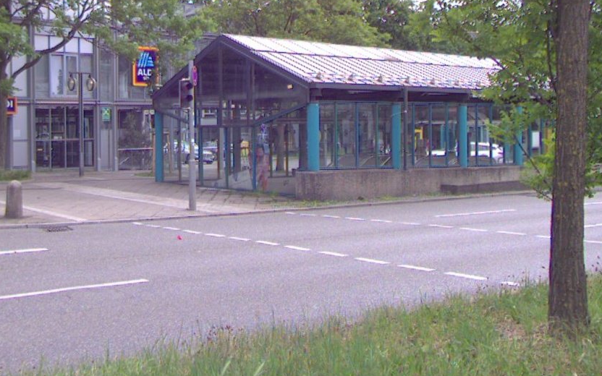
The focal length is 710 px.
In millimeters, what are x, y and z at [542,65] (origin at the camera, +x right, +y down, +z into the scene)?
(1508, -761, 4824)

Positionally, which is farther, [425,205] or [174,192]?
[174,192]

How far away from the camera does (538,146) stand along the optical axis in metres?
4.99

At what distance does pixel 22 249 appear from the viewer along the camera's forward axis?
371 inches

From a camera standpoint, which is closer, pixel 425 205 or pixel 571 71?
pixel 571 71

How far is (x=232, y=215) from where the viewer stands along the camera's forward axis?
14.3 m

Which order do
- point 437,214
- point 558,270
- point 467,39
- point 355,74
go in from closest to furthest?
point 467,39, point 558,270, point 437,214, point 355,74

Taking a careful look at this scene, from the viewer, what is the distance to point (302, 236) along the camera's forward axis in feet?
36.8

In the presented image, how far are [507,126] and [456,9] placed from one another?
0.83 m

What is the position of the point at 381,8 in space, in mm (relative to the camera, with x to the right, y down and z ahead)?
(7156, -15708, 65834)

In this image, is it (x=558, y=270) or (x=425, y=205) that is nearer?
(x=558, y=270)

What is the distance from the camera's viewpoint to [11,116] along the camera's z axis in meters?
29.2

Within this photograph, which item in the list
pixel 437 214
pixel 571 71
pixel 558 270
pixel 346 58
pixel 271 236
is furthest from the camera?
pixel 346 58

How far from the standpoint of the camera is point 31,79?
2957 centimetres

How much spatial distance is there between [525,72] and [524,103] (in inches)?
7.6

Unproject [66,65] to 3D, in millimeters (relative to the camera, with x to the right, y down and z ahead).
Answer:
(-10674, -5340, 31147)

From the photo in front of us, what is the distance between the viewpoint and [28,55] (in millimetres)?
24672

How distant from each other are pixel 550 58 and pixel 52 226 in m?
10.0

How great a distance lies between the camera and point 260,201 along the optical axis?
56.2ft

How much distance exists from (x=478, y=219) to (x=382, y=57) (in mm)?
11276

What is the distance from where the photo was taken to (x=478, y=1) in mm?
5663

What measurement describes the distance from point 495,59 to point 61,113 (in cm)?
2830

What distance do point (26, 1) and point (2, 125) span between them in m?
7.15
